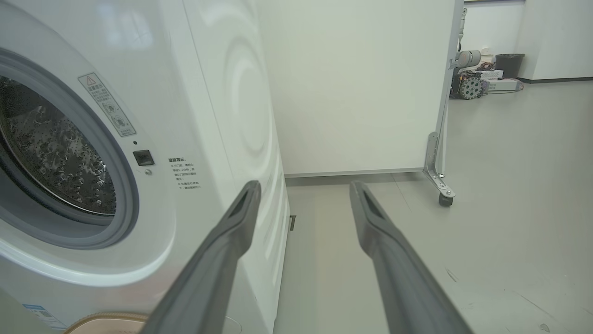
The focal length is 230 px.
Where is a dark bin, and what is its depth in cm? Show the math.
Pixel: (509, 65)
Edge pixels: (494, 64), (520, 66)
Apparent size = sqrt((520 - 494)^2 + (66 - 64)^2) = 26 px
Physical size: about 28.0 cm
Distance from the camera = focal length * physical size / apparent size = 230 * 28.0 / 26 = 247.7 cm
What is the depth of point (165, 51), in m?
0.22
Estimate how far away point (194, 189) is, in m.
0.29
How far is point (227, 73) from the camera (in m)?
0.35
